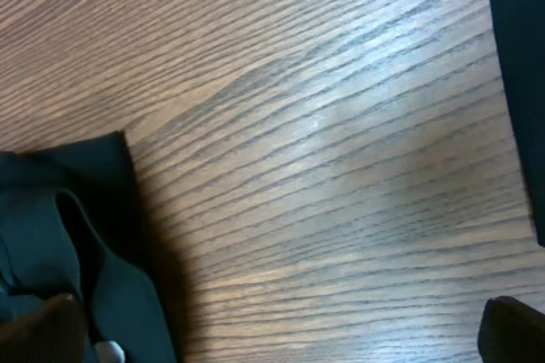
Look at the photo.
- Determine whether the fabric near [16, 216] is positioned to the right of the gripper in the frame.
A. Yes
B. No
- B.
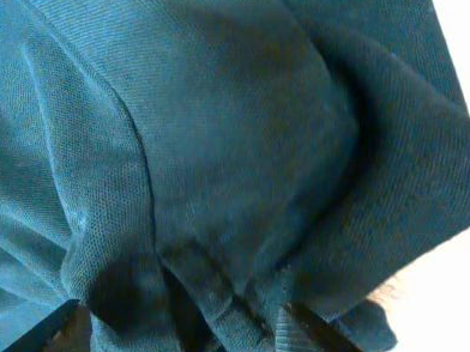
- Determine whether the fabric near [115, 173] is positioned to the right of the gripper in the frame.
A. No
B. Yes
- A.
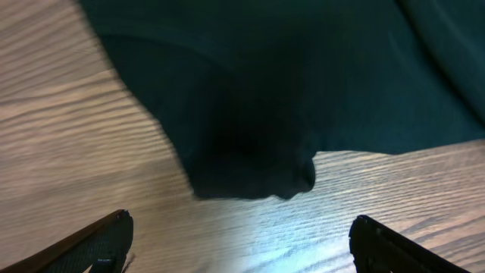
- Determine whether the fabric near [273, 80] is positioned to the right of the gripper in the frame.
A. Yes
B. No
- A.
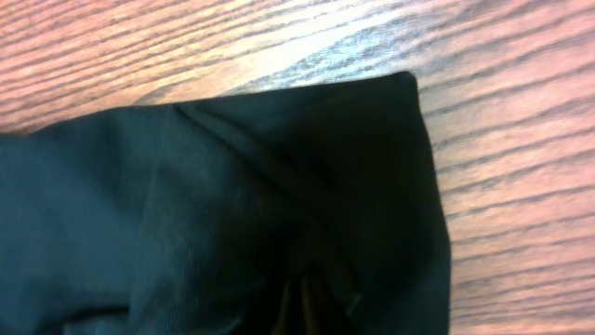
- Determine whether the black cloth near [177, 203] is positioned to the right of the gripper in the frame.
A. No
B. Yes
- A.
